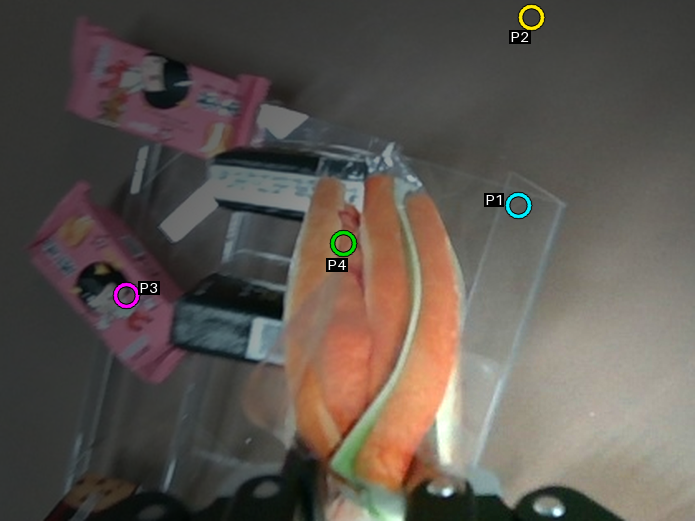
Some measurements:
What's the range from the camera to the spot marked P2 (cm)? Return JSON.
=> {"answer_cm": 39.1}
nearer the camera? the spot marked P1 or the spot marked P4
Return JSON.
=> {"answer": "spot marked P4"}
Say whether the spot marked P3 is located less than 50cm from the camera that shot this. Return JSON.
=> {"answer": true}
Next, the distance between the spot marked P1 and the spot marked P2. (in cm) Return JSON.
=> {"answer_cm": 12.3}
